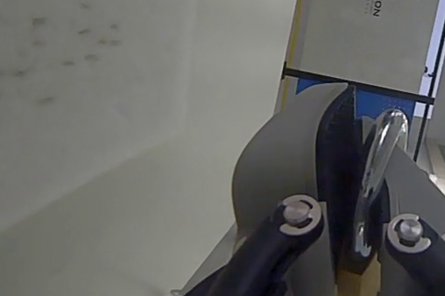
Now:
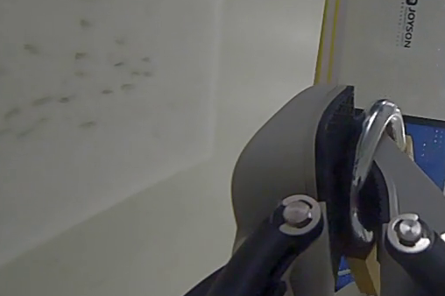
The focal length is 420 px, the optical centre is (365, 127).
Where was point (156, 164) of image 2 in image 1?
[122, 141]
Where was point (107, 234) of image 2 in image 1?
[66, 220]
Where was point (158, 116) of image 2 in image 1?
[125, 90]
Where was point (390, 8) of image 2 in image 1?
out of view
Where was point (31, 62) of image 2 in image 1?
out of view
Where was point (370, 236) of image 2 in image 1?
moved
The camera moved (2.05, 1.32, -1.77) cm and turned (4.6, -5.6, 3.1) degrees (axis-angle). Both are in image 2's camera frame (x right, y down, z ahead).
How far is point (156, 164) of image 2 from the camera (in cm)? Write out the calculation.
In image 1: (122, 141)
Lens distortion: too large to triangulate
Depth by eye ≈ 30.5 cm
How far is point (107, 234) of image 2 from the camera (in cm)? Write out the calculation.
In image 1: (66, 220)
Lens distortion: too large to triangulate
Depth by eye ≈ 26.7 cm
